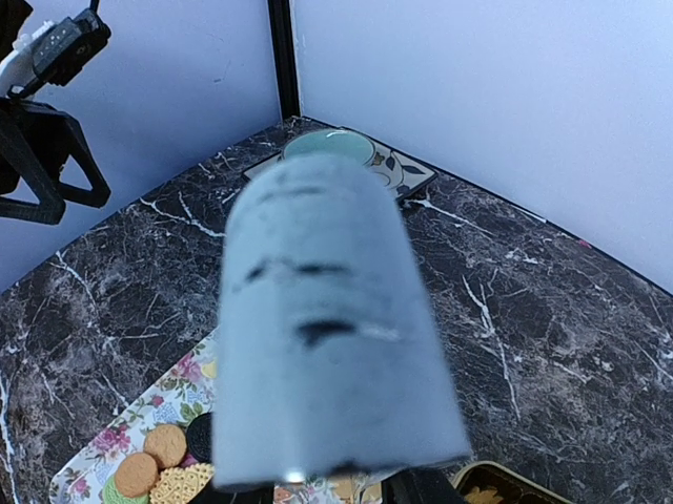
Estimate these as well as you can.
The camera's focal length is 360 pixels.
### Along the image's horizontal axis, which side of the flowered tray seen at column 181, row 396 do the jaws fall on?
right

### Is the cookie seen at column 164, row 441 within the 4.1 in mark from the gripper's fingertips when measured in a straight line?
yep

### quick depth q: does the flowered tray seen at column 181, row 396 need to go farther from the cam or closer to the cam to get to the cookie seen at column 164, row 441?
closer

